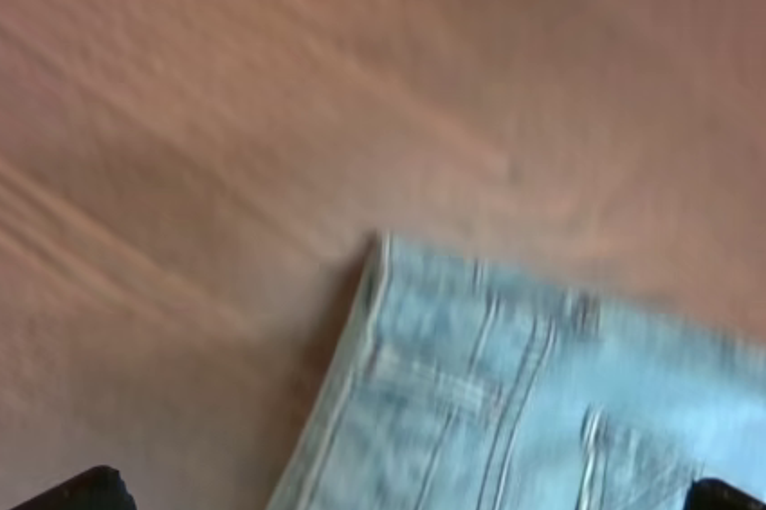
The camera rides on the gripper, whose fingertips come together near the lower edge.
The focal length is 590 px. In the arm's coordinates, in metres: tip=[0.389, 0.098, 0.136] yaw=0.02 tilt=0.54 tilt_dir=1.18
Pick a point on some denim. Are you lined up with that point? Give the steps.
Denim: pixel (532, 408)
Where the gripper would land: (321, 387)
Error right in the picture ≈ 0.092 m
Error up in the picture ≈ -0.011 m
Picture right, in the arm's axes = (cos(yaw), sin(yaw)) = (cos(0.02), sin(0.02)) = (1.000, 0.020)
Picture up, in the arm's axes = (-sin(yaw), cos(yaw)) = (-0.020, 1.000)
Move = error right × picture right + error up × picture up = 0.092 × (1.000, 0.020) + (-0.011) × (-0.020, 1.000) = (0.092, -0.009) m
Goal = tip + move = (0.389, 0.098) + (0.092, -0.009) = (0.481, 0.089) m
Distance to move = √(0.092² + (-0.009)²) = 0.092 m
Lined up (within 0.02 m)? 0.092 ≥ 0.02, so no
